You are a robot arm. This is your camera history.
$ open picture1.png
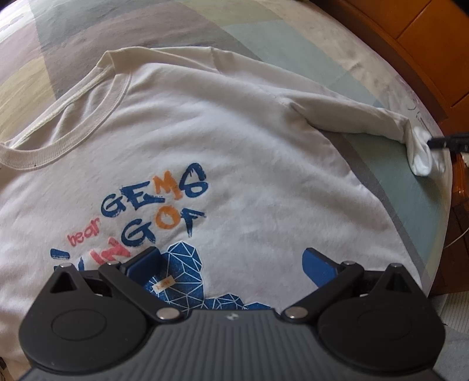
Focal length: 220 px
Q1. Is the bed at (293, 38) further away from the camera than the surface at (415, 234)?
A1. Yes

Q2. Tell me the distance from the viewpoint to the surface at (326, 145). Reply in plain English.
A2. It's roughly 20.4 cm from the lens.

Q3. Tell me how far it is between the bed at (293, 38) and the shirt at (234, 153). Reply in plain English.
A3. Looks like 28.2 cm.

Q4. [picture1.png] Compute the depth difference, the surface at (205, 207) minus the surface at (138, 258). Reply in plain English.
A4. The surface at (205, 207) sits 4.9 cm further back.

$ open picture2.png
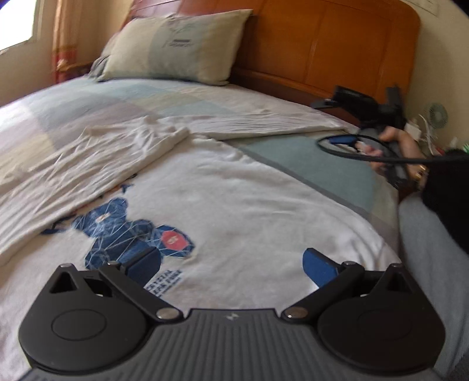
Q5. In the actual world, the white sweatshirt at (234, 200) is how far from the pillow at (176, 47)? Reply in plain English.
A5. Just about 75.2 cm.

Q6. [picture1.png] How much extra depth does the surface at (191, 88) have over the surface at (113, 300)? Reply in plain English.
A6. Just about 13.4 cm.

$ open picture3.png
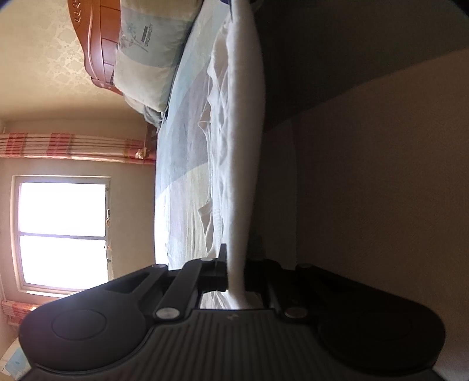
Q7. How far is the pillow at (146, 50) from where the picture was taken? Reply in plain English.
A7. It's 66.6 cm away.

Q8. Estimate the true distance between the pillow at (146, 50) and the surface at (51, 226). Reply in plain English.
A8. roughly 242.6 cm

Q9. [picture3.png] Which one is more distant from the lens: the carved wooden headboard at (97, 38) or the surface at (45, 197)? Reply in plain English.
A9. The surface at (45, 197) sits farther back.

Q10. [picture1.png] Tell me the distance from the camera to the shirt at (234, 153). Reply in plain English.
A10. Its depth is about 18.0 cm.

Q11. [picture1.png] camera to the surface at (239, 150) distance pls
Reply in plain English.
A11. I'd estimate 18.2 cm.

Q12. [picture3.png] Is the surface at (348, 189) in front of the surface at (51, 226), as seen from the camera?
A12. Yes

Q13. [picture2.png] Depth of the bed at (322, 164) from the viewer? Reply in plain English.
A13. Around 36.0 cm.

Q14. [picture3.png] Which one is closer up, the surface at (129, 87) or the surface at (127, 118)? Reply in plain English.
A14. The closer one is the surface at (129, 87).

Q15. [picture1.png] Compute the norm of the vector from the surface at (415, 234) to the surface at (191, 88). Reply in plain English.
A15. My estimate is 34.0 cm.

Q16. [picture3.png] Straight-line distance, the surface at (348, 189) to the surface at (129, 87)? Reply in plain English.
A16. It's about 110.3 cm.

